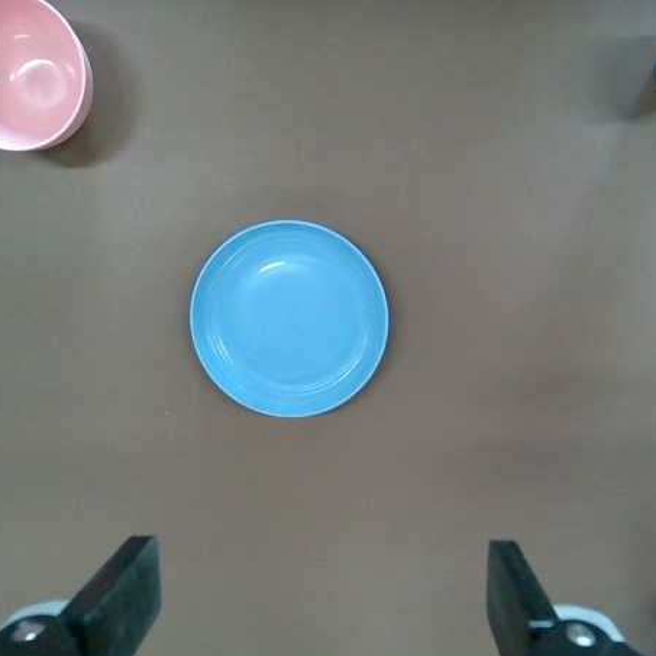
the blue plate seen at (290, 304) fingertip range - 17.0 inches
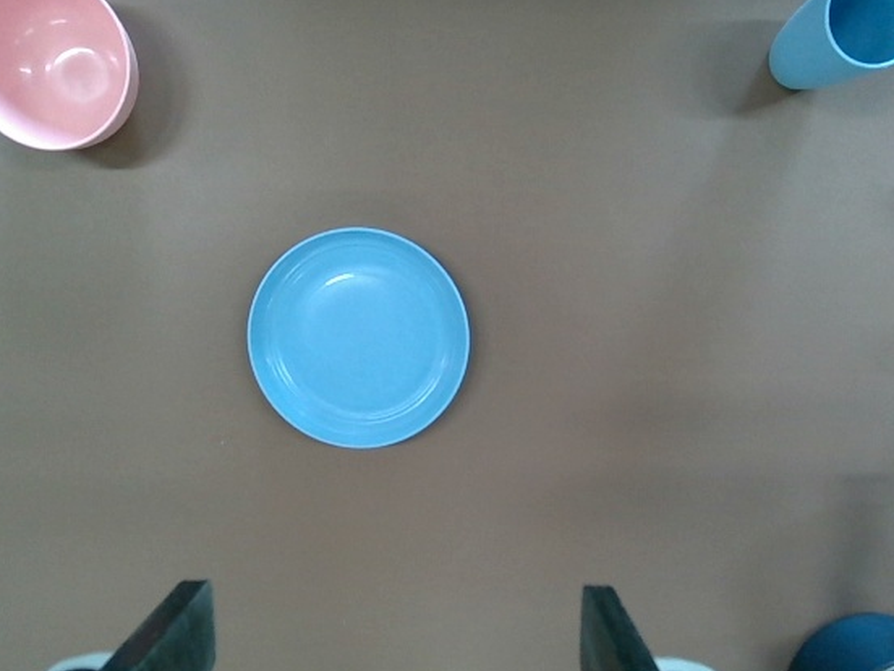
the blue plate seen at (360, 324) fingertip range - 17.0 inches
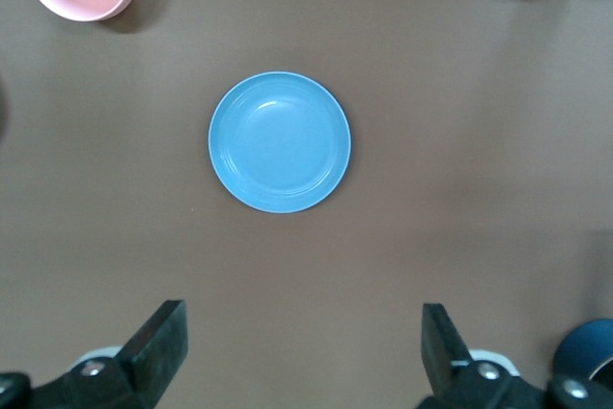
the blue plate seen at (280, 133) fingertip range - 16.9 inches
